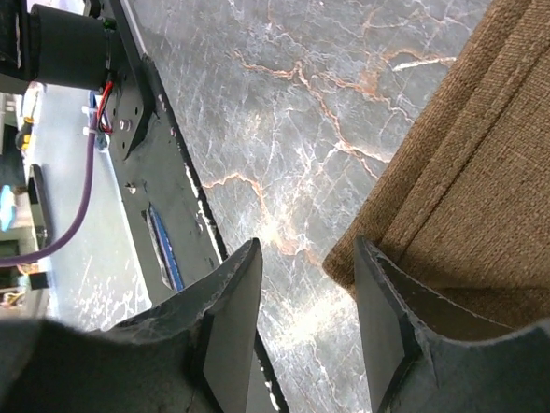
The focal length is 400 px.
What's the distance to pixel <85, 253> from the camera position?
~502 mm
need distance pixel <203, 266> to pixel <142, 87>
~157 mm
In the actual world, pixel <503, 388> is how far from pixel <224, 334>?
~56 mm
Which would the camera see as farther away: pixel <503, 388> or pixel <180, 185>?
pixel <180, 185>
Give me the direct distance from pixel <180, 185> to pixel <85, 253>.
~272 mm
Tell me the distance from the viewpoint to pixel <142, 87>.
~330 mm
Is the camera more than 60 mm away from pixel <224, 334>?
yes
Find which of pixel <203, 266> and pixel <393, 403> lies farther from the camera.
pixel <203, 266>
